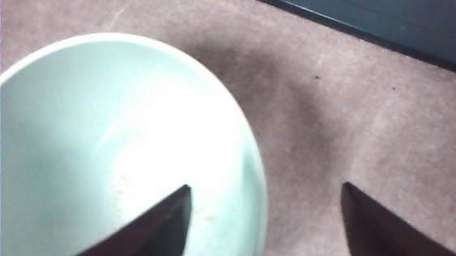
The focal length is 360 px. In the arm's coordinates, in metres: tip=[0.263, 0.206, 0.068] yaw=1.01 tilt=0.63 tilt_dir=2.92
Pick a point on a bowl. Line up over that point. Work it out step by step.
Bowl: pixel (116, 120)
Where the gripper would land: (268, 195)
Offset right in the image ~ -0.080 m
Offset up in the image ~ 0.032 m
Image right, in the arm's axes = (cos(yaw), sin(yaw)) = (cos(1.01), sin(1.01)) = (0.532, 0.847)
Image up, in the arm's axes = (-sin(yaw), cos(yaw)) = (-0.847, 0.532)
Move = offset right * image right + offset up * image up = -0.080 * (0.532, 0.847) + 0.032 * (-0.847, 0.532) = (-0.070, -0.051) m
New position = tip + move = (0.263, 0.206) + (-0.070, -0.051) = (0.193, 0.155) m
Length of the move = sqrt((-0.070)**2 + (-0.051)**2) = 0.087 m
Already lined up (within 0.02 m)? 0.087 >= 0.02, so no
